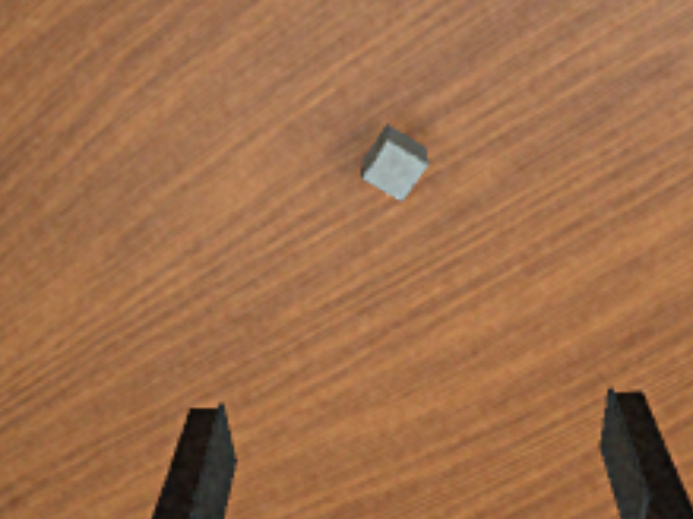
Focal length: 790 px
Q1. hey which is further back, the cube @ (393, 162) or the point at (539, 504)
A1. The more distant is the point at (539, 504).

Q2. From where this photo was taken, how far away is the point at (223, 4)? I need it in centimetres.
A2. It's about 25.9 centimetres away.

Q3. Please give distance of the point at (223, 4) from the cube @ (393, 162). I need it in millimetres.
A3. Just about 81 millimetres.

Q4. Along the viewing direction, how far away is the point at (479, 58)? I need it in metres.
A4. It's roughly 0.265 metres from the lens.

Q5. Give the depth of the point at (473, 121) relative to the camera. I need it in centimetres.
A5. 27.7 centimetres from the camera.

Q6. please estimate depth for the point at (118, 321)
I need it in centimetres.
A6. 32.7 centimetres or so.

